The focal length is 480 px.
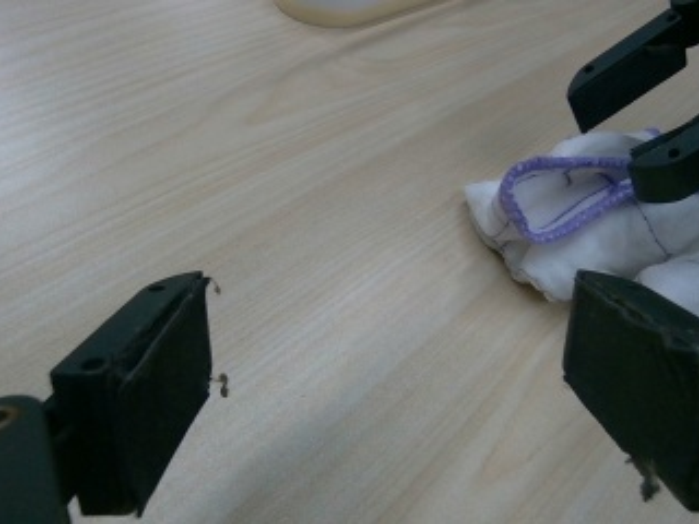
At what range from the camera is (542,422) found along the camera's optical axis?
15.6cm

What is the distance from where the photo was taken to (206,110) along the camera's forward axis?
22.7cm

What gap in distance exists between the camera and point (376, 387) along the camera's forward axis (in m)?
0.155

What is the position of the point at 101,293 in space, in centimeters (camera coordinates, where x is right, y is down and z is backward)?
(-8.4, 1.1, -16.1)

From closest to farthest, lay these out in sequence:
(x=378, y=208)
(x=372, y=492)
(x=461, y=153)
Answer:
1. (x=372, y=492)
2. (x=378, y=208)
3. (x=461, y=153)

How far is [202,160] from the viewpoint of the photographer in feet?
0.676

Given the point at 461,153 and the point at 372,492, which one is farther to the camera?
the point at 461,153

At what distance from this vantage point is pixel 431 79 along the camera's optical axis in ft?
0.889

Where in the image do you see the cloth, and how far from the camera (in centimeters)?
(656, 232), 16.4 centimeters

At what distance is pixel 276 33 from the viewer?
0.278 m

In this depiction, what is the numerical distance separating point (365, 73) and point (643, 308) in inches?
8.86

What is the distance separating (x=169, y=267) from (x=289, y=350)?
0.177 ft

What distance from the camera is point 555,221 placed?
169 mm

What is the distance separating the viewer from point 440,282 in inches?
7.27

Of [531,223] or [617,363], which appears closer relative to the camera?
[617,363]

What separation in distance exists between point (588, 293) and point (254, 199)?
5.59 inches

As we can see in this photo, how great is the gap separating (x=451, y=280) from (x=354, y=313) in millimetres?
42

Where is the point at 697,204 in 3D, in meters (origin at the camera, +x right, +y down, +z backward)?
(0.119, -0.020, -0.161)
